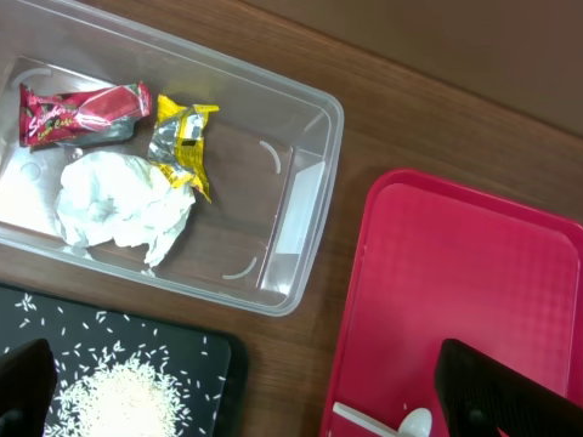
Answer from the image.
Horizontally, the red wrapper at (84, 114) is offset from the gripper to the left.
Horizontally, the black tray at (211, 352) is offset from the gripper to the left.
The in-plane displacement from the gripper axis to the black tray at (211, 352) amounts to 0.034 meters to the left and 0.205 meters down.
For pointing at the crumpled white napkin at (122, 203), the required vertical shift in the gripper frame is down.
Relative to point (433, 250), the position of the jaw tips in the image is lower.
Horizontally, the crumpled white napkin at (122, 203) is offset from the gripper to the left.
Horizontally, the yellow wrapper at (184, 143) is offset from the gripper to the left.
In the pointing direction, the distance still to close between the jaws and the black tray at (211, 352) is 0.208 meters.
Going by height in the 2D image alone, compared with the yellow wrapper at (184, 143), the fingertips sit lower.
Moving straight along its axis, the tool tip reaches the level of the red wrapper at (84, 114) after 0.281 meters.
